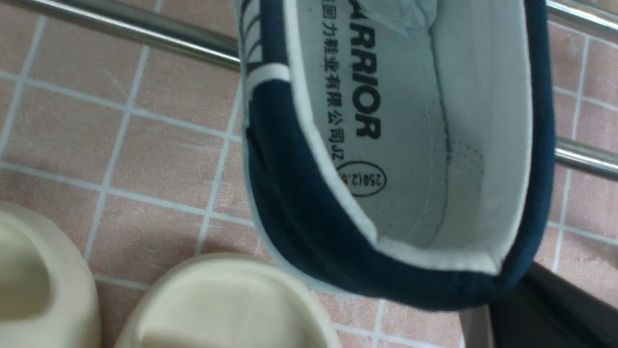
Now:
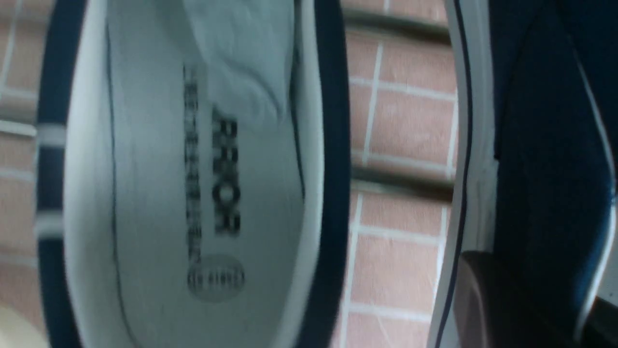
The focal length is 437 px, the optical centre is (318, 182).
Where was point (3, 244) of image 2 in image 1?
[46, 164]
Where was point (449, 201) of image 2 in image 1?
hidden
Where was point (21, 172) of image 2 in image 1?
[71, 92]
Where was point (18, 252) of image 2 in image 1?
[62, 174]
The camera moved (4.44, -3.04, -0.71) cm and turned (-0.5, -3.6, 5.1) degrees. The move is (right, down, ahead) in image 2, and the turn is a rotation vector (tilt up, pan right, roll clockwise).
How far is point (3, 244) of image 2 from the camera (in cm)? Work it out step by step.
Match in image 1: (46, 164)
Lens distortion: small
Without the rotation = (46, 164) rotated by (0.5, 3.6, -5.1) degrees = (82, 183)
Parallax in x = 82 − 3 = 79 px
Pixels from centre = 82 − 318 = -236 px
Depth = (focal length × move right − pixels from centre × move ahead) ÷ parallax = (437 × 4.44 − (-236) × (-0.71)) ÷ 79 = (1940.28 − 167.56) ÷ 79 = 1772.72 ÷ 79 = 22.4 cm
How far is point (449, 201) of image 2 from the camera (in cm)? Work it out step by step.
Match in image 1: hidden, so can't triangulate
Depth ≈ 25.2 cm
